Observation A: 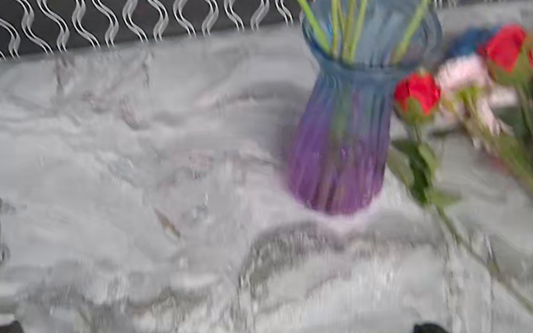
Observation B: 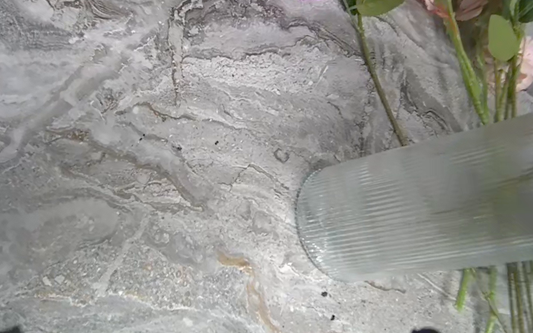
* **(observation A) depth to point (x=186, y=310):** 41.5 cm
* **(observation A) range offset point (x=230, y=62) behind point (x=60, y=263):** 16.0 cm
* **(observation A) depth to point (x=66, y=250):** 44.1 cm
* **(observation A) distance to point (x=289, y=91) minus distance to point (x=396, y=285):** 12.9 cm
